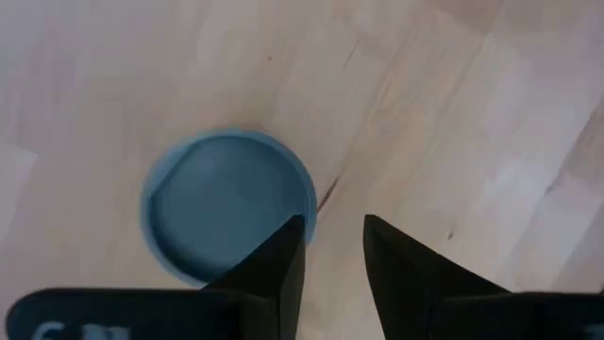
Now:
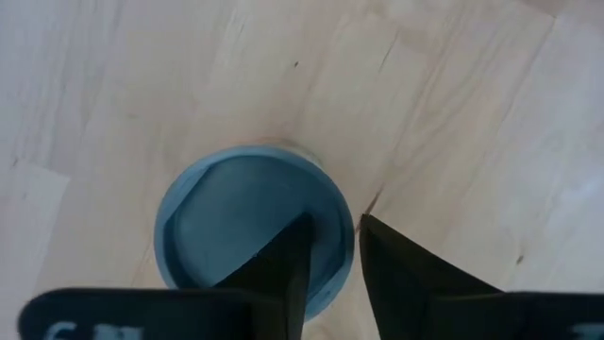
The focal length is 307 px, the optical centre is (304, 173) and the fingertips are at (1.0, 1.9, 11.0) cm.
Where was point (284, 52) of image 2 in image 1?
[259, 48]
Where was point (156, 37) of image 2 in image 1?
[139, 32]
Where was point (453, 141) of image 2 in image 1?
[402, 134]
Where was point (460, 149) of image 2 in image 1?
[407, 141]
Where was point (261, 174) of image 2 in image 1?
[242, 156]
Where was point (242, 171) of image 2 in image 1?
[225, 153]
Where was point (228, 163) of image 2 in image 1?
[209, 144]
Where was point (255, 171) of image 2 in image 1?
[237, 153]
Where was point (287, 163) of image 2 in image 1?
[264, 145]
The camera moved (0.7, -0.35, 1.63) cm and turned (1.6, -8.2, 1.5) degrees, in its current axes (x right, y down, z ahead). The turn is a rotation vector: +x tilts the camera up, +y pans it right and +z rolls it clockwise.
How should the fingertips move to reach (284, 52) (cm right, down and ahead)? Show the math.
Match in image 1: (259, 48)
Lens distortion: small
With the camera's turn undone = (259, 48) rotated by (-1.6, 8.2, -1.5) degrees = (300, 60)
Shift in x = 300 - 284 = 16 px
Pixels from centre = 300 - 304 = -4 px
Depth = (focal length * move right - pixels from centre * move ahead) / shift = (307 * 0.7 - (-4) * 1.63) / 16 = (214.9 - (-6.52)) / 16 = 221.42 / 16 = 13.8 cm
Right of the camera = (x - centre x) * depth / focal length = (284 - 304) * 13.8 / 307 = -0.9 cm
Down from the camera = (y - centre y) * depth / focal length = (52 - 173) * 13.8 / 307 = -5.4 cm
Offset = (right, down, depth) - fingertips = (-0.9, -5.4, 13.8) - (1.0, 1.9, 11.0) = (-1.9, -7.3, 2.8) cm
Between the fingers? no
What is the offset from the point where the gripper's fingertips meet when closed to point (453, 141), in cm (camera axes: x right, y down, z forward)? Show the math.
Match in image 1: (402, 134)
Lens distortion: small
With the camera's turn undone = (402, 134) rotated by (-1.6, 8.2, -1.5) degrees = (452, 137)
Shift in y = 137 - 141 = -4 px, too small to triangulate
Estimated depth: about 14.4 cm
Right of the camera = (x - centre x) * depth / focal length = (453 - 304) * 14.4 / 307 = 7.0 cm
Down from the camera = (y - centre y) * depth / focal length = (141 - 173) * 14.4 / 307 = -1.5 cm
Offset = (right, down, depth) - fingertips = (7.0, -1.5, 14.4) - (1.0, 1.9, 11.0) = (6.0, -3.4, 3.4) cm
Between the fingers? no
